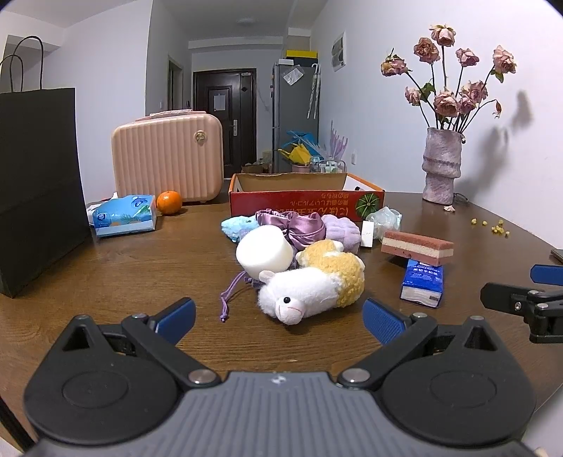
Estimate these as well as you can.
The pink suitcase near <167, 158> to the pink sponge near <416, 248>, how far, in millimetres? About 584 mm, straight-line.
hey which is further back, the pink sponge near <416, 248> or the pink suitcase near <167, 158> The pink suitcase, it's more distant.
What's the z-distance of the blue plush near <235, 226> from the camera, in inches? The depth is 16.7 in.
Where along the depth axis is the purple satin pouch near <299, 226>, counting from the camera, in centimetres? About 38.8 cm.
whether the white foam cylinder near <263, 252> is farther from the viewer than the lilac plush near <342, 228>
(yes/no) No
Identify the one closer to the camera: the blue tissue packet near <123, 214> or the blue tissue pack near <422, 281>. Pretty sure it's the blue tissue pack.
